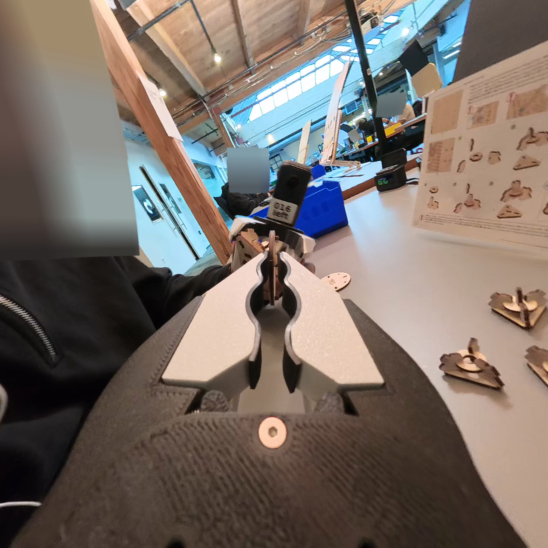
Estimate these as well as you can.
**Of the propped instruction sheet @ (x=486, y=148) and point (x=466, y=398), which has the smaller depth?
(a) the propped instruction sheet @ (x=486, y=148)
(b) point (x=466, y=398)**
(b)

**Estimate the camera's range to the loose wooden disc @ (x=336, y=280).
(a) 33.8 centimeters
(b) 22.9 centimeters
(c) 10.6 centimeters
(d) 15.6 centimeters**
(a)

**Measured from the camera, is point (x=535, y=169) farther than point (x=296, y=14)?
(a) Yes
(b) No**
(b)

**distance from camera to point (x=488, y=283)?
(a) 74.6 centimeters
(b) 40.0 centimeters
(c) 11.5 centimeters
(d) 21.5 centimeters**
(d)

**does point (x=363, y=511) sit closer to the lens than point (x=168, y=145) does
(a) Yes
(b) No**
(a)

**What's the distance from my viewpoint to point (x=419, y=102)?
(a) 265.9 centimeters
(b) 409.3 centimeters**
(a)

